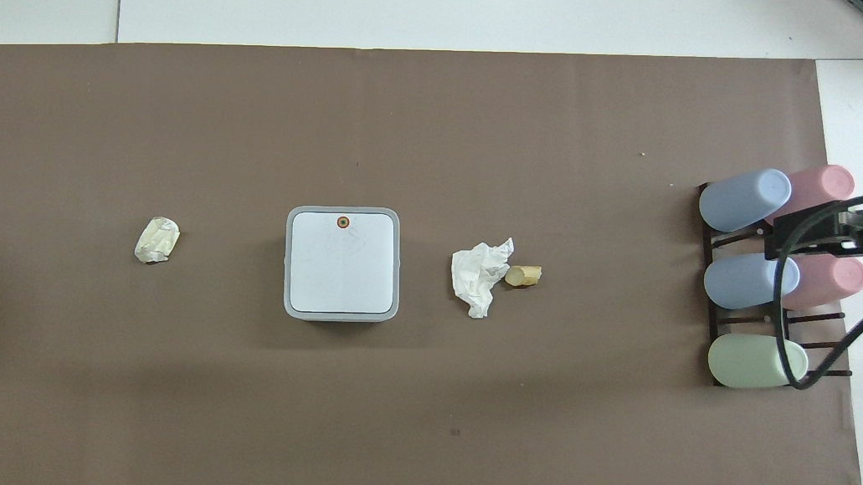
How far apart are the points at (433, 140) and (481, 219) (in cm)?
14.8
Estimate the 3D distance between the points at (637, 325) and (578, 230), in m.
0.169
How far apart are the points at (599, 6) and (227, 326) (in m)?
0.796
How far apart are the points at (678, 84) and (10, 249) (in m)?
1.089
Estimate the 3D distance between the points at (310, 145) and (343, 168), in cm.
6.6
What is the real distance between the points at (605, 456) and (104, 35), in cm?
102.2
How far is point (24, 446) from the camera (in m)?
0.826
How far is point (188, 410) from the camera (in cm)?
85.1
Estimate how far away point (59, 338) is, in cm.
85.5
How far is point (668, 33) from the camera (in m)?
0.941
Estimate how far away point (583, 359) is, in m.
0.862
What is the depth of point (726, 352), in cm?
81.5
